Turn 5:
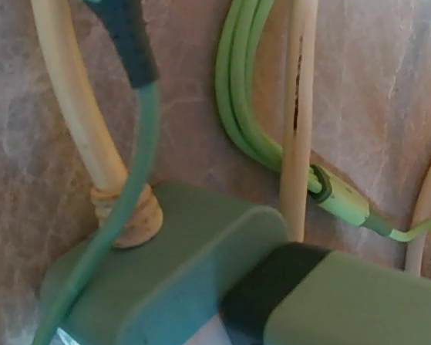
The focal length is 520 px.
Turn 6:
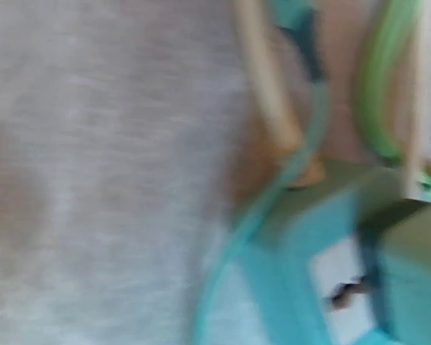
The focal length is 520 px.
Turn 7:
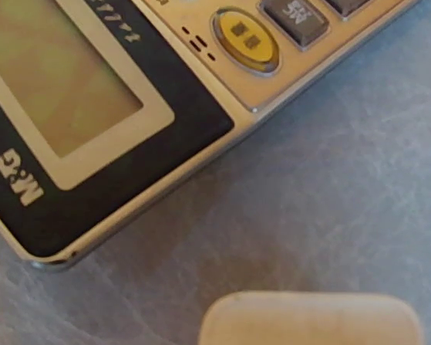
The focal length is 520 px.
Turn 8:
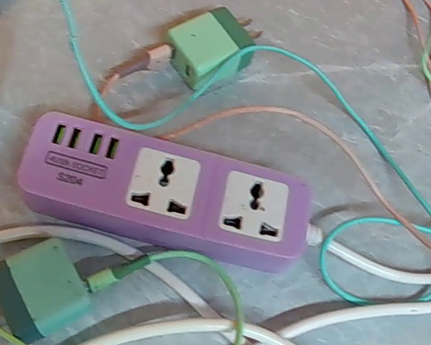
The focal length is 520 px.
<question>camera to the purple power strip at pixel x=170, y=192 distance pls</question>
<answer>274 mm</answer>
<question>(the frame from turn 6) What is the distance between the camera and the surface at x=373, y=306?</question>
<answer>152 mm</answer>
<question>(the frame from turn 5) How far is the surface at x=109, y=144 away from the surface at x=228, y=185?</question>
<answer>46 mm</answer>
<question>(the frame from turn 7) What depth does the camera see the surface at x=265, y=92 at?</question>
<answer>121 mm</answer>
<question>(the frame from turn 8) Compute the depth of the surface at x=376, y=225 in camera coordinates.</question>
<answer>318 mm</answer>
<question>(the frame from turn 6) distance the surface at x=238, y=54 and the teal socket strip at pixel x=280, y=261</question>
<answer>65 mm</answer>
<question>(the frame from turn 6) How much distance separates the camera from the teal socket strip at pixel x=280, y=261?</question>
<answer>140 mm</answer>
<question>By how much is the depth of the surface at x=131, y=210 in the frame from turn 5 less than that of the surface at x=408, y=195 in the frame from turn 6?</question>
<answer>83 mm</answer>
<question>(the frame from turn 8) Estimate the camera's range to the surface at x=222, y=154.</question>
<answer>319 mm</answer>
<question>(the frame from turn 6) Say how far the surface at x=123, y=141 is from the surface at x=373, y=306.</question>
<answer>90 mm</answer>
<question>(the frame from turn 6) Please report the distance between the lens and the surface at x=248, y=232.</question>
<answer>153 mm</answer>
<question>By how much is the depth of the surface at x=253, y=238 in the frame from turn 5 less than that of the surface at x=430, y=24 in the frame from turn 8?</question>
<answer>303 mm</answer>
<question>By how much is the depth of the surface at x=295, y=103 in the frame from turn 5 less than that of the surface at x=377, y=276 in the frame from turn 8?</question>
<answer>173 mm</answer>
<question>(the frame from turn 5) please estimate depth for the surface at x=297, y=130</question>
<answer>132 mm</answer>
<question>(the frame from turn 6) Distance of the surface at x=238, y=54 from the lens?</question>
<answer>160 mm</answer>
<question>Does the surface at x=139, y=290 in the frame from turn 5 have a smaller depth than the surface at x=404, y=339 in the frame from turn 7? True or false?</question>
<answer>False</answer>
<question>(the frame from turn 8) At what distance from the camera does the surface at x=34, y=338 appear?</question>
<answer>240 mm</answer>
